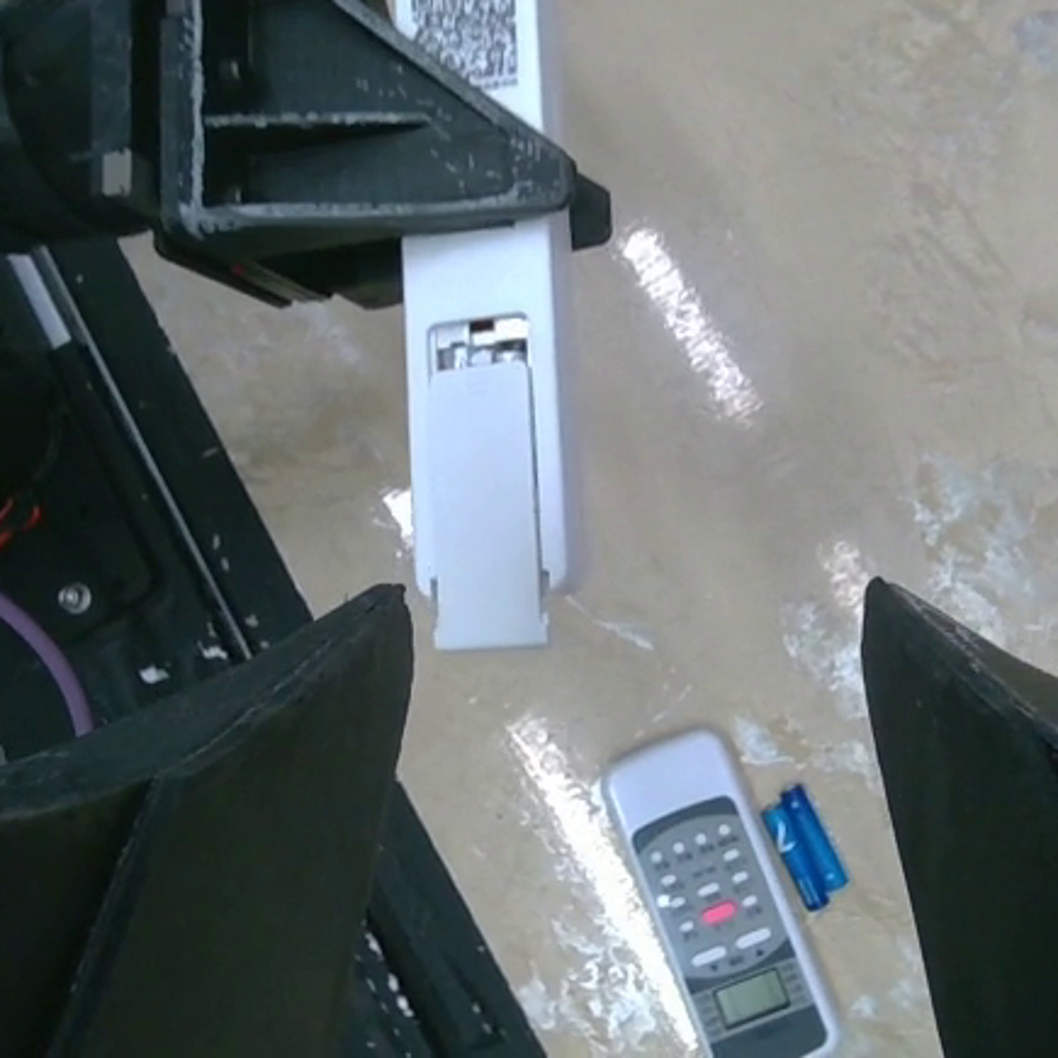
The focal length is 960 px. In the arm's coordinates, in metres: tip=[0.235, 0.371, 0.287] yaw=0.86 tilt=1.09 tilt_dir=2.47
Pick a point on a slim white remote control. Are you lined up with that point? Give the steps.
Slim white remote control: at (704, 862)
Spot straight below the gripper: (696, 662)
Error right in the image ≈ 0.003 m
Error up in the image ≈ -0.078 m
Image right, in the arm's axes = (cos(yaw), sin(yaw)) = (cos(0.86), sin(0.86)) = (0.652, 0.758)
Image up, in the arm's axes = (-sin(yaw), cos(yaw)) = (-0.758, 0.652)
Move = error right × image right + error up × image up = 0.003 × (0.652, 0.758) + (-0.078) × (-0.758, 0.652) = (0.061, -0.049) m
Target = tip + move = (0.235, 0.371) + (0.061, -0.049) = (0.296, 0.322) m
Length of the move = √(0.061² + (-0.049)²) = 0.078 m
Lined up (within 0.02 m)? 0.078 ≥ 0.02, so no
